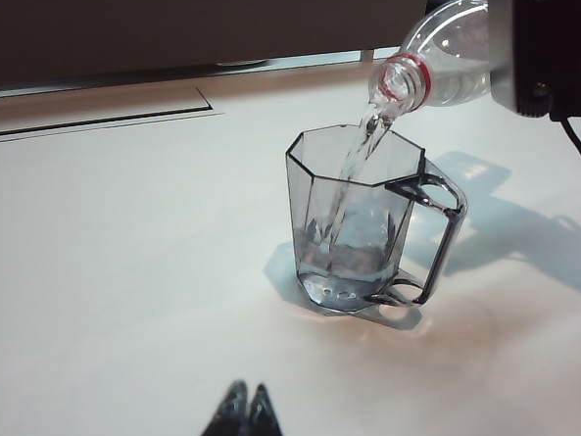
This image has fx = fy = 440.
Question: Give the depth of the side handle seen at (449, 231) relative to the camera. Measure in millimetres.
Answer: The distance between the lens and the side handle seen at (449, 231) is 236 mm.

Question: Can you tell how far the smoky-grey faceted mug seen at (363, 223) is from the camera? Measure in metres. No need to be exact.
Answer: The camera is separated from the smoky-grey faceted mug seen at (363, 223) by 0.25 m.

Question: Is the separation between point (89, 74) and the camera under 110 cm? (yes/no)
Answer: yes

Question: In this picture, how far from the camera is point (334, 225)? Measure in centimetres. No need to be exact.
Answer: The distance from the camera to point (334, 225) is 25 cm.

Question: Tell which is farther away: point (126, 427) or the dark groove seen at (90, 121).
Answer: Ranking point (126, 427) and the dark groove seen at (90, 121) by depth, the farther comes out as the dark groove seen at (90, 121).

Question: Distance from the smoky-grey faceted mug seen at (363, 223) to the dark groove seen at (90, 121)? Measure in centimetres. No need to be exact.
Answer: Measured point to point, the dark groove seen at (90, 121) and the smoky-grey faceted mug seen at (363, 223) are 43 cm apart.

